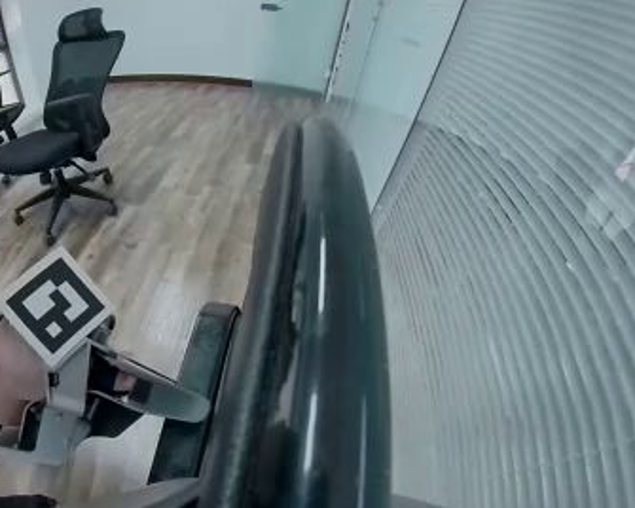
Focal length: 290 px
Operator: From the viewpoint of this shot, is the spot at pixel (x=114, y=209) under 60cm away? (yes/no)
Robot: no
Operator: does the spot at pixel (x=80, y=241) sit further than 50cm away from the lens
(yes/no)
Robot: yes
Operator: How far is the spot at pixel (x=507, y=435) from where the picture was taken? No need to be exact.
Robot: about 37cm
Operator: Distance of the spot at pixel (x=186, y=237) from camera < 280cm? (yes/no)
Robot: yes
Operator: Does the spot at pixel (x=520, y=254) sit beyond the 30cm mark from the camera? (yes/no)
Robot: yes
